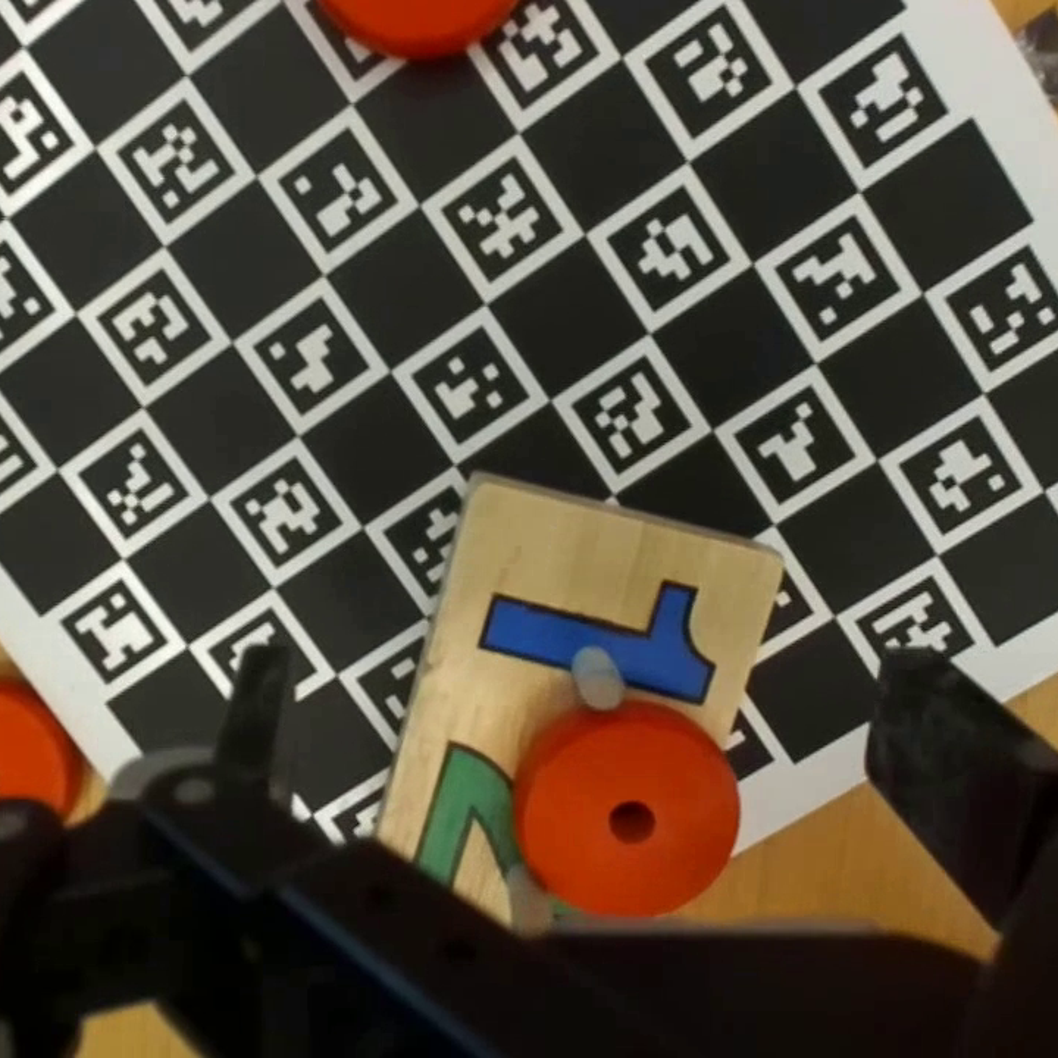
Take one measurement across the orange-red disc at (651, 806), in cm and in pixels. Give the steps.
Actual span ≈ 3.6 cm
Edges: (516, 826), (738, 794)
Apparent span = √((738 − 516)² + (826 − 794)²) = 224 px
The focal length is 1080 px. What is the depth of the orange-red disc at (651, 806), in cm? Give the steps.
Distance from the camera = focal length × actual span / apparent span = 1080 × 3.6 / 224 = 17.4 cm
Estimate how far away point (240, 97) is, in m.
0.18
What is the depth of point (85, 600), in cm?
20.0
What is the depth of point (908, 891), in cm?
21.3
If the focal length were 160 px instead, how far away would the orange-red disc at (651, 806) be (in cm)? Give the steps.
Distance from the camera = focal length × actual span / apparent span = 160 × 3.6 / 224 = 2.6 cm
